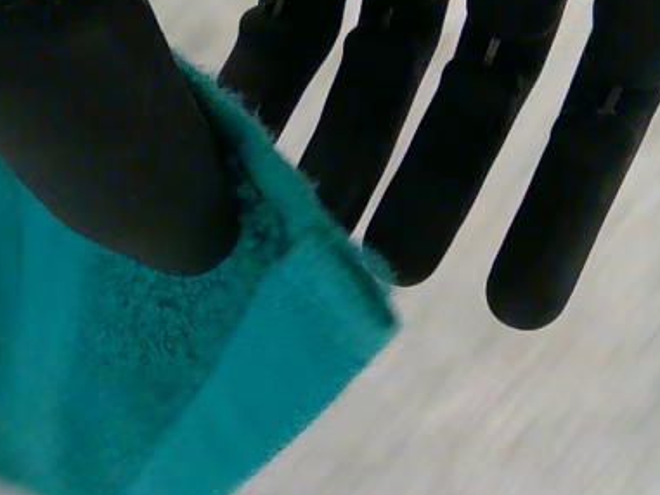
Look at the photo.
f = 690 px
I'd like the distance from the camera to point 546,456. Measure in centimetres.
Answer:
Roughly 52.7 cm.
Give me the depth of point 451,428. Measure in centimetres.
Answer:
About 52.1 cm from the camera.
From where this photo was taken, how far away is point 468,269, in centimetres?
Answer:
The camera is 53.0 cm from point 468,269.
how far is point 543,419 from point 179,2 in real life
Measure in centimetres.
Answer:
About 42.5 cm.
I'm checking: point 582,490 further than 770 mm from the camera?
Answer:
No.
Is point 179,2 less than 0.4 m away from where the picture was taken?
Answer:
No.
